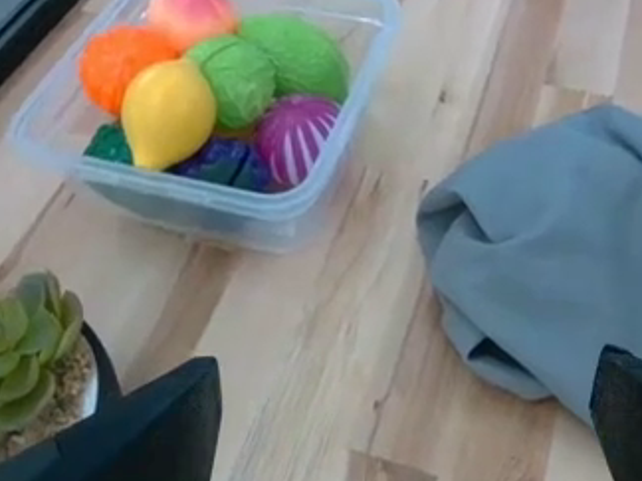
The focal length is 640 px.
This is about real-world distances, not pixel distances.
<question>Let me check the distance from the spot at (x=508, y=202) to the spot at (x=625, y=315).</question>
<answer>2.8 inches.</answer>
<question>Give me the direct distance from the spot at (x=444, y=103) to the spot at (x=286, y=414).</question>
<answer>8.8 inches.</answer>
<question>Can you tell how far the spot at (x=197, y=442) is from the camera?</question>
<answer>3.7 inches.</answer>
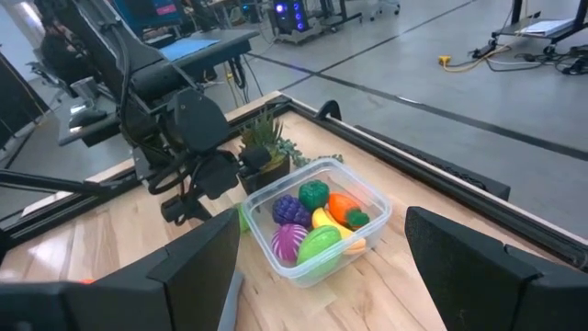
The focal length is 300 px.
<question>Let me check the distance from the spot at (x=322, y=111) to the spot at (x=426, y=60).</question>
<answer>114.8 inches.</answer>
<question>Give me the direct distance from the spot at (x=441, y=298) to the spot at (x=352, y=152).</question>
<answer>20.9 inches.</answer>
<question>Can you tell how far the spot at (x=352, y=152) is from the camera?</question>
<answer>23.8 inches.</answer>
